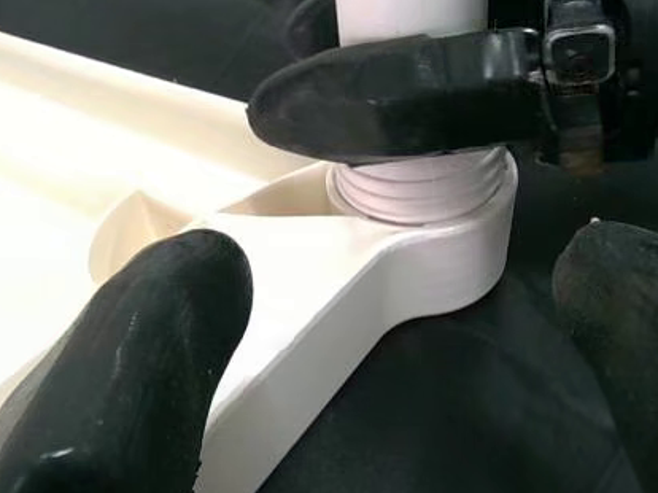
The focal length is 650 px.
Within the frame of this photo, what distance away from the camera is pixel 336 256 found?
154mm

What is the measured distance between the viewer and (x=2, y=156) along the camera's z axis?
9.56 inches

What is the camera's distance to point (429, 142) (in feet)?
0.42

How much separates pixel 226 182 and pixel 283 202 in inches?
1.56

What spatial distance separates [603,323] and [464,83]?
2.07 inches

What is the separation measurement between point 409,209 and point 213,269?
7.7 centimetres

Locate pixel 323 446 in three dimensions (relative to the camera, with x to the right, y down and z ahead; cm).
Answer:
(-0.1, 4.7, 15.5)

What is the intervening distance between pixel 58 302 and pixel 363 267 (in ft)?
0.30

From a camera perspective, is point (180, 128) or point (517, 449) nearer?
point (517, 449)

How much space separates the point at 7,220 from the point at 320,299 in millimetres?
137

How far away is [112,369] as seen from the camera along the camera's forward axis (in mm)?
64

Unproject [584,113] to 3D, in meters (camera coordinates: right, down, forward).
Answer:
(0.048, -0.025, 0.120)

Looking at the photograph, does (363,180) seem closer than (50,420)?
No

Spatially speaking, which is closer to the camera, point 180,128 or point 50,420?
point 50,420

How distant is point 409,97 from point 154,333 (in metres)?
0.07

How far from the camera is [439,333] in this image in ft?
0.58

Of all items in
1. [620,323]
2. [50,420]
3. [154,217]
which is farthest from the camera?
[154,217]

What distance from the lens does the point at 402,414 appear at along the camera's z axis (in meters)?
0.16

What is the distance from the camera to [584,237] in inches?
3.77

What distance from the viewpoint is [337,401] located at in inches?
6.48

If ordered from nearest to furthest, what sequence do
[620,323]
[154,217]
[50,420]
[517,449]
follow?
[50,420] < [620,323] < [517,449] < [154,217]

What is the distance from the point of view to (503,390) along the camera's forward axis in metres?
0.16

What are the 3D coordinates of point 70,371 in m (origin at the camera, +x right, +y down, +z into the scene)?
(-0.025, 0.012, 0.064)
